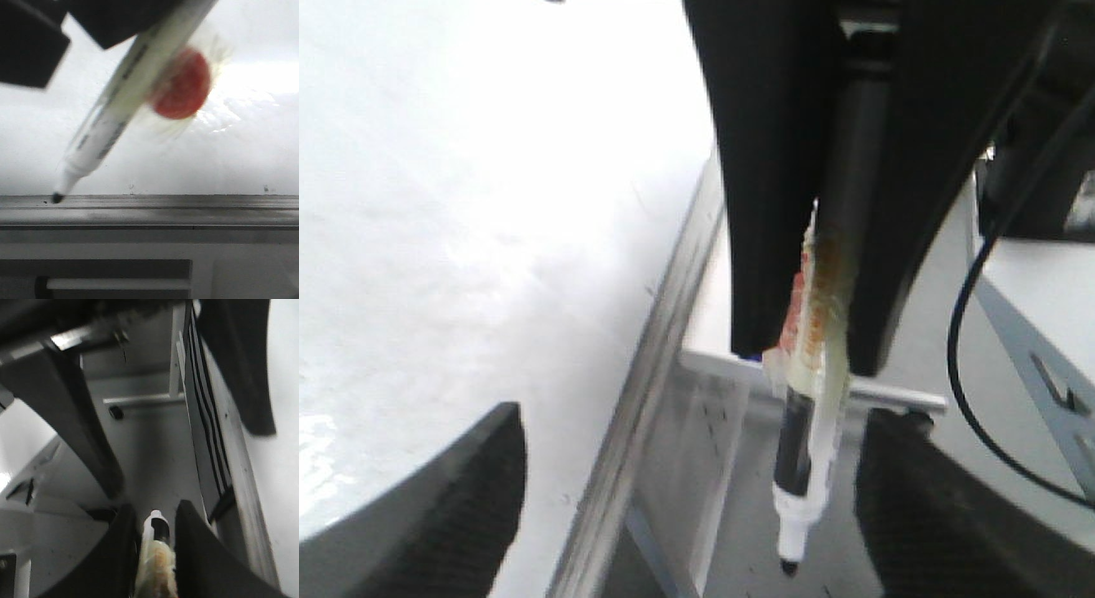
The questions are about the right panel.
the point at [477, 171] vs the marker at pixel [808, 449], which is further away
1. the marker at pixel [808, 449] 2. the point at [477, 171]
2
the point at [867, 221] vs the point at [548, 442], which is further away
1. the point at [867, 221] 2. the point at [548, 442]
2
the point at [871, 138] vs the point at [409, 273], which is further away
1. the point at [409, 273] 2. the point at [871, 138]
1
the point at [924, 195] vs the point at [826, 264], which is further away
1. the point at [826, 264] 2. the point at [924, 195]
1
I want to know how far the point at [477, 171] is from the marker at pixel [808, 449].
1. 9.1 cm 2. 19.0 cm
2
